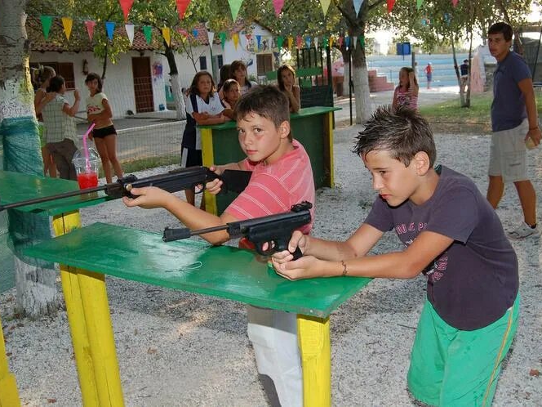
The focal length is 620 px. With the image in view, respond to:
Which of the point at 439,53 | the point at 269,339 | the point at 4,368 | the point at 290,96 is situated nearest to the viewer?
the point at 269,339

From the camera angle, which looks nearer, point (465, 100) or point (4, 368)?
point (4, 368)

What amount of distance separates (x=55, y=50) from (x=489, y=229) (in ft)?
77.2

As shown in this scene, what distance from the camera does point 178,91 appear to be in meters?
22.4

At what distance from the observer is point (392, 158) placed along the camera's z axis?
6.52ft

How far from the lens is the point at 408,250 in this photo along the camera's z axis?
6.36ft

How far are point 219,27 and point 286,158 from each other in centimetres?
1883

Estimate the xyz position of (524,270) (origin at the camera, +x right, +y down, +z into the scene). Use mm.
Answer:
(1977, 519, 4835)

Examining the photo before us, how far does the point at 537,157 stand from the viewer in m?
9.47

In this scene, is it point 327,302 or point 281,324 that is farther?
point 281,324

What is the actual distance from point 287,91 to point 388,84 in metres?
25.1

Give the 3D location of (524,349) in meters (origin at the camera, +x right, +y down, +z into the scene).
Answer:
(1.48, 0.85, 3.62)

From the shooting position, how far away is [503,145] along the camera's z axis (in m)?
5.29

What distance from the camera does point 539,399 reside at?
10.2ft

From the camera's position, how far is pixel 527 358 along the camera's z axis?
352 cm

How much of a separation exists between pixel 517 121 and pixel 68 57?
22541mm

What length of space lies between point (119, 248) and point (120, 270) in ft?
0.97

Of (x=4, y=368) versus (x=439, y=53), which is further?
(x=439, y=53)

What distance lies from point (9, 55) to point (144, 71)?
2435cm

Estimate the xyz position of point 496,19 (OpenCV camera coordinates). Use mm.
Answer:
(6195, -5052, 17008)

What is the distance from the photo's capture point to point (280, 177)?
92.4 inches

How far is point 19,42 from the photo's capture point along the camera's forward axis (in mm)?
4322

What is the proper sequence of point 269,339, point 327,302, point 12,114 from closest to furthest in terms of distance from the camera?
point 327,302 → point 269,339 → point 12,114
